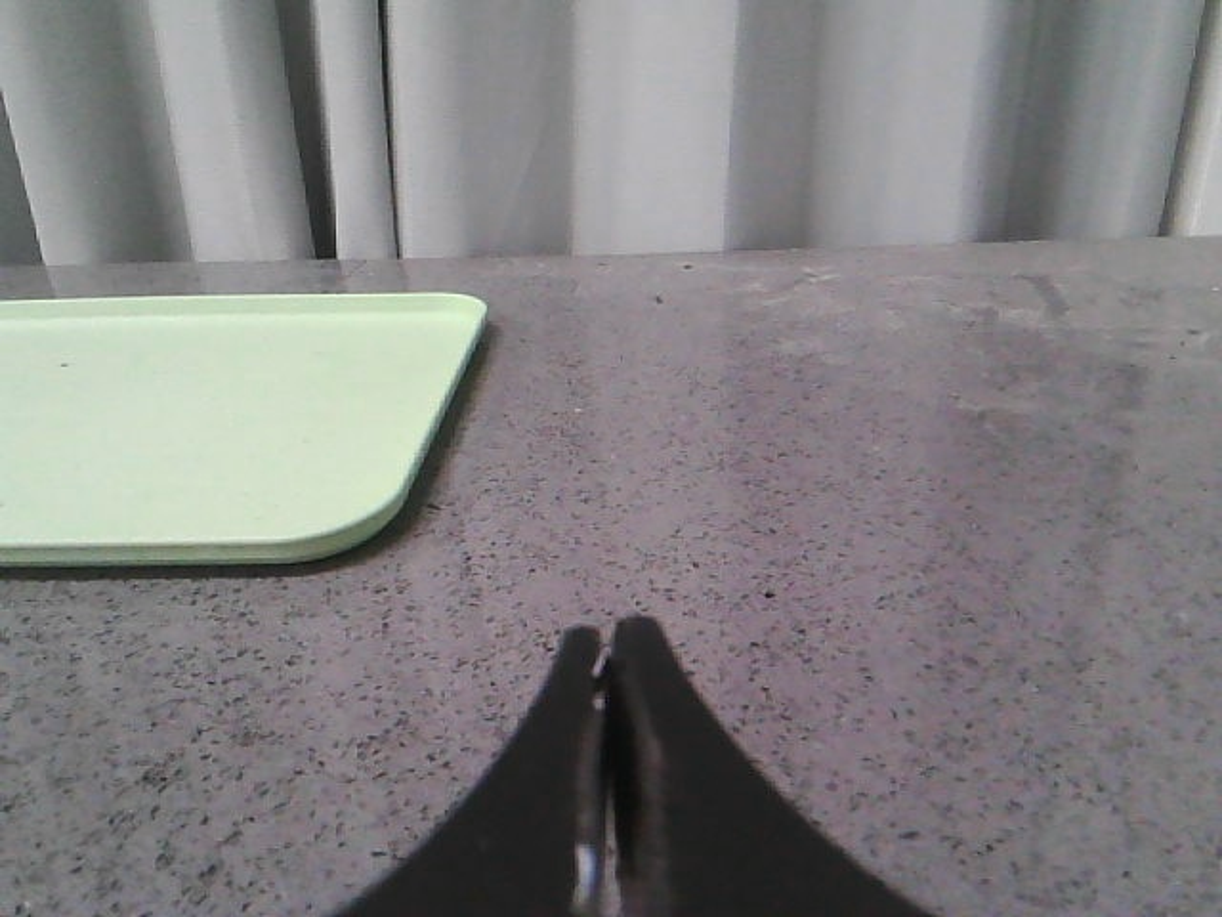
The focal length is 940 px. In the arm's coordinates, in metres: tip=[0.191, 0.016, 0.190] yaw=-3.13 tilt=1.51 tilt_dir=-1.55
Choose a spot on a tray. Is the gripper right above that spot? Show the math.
Tray: pixel (180, 428)
Going straight down, the gripper lands: below the image
Offset right in the image ~ -0.190 m
Offset up in the image ~ 0.268 m
Image right, in the arm's axes = (cos(yaw), sin(yaw)) = (cos(-3.13), sin(-3.13)) = (-1.000, -0.012)
Image up, in the arm's axes = (-sin(yaw), cos(yaw)) = (0.012, -1.000)
Move = offset right * image right + offset up * image up = -0.190 * (-1.000, -0.012) + 0.268 * (0.012, -1.000) = (0.193, -0.266) m
New position = tip + move = (0.191, 0.016) + (0.193, -0.266) = (0.384, -0.250) m
Distance to move = sqrt(0.193**2 + (-0.266)**2) = 0.329 m
Lined up (within 0.02 m)? 0.329 >= 0.02, so no
